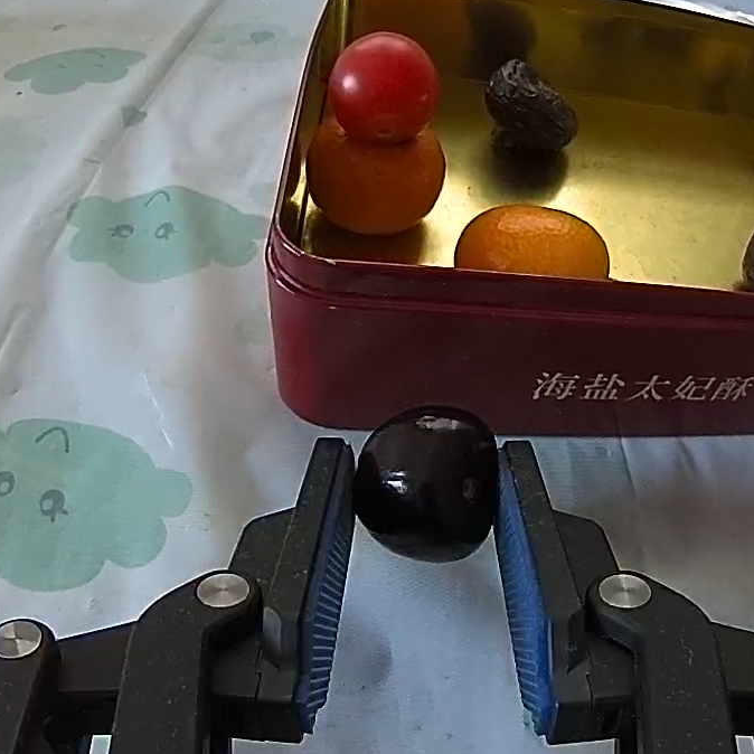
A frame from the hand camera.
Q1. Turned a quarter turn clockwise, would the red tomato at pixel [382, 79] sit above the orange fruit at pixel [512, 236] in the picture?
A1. yes

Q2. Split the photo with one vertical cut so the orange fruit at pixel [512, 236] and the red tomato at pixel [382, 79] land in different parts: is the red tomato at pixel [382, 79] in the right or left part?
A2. left

